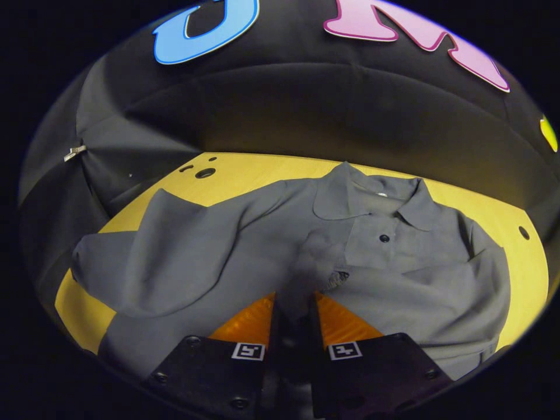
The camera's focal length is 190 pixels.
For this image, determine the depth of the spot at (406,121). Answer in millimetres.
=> 251 mm
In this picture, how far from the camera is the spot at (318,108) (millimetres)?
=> 307 mm
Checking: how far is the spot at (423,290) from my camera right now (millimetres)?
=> 140 mm
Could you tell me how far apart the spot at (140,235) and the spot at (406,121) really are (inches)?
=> 18.6 in
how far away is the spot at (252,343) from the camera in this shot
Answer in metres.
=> 0.070 m
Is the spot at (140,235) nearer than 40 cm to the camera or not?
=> yes
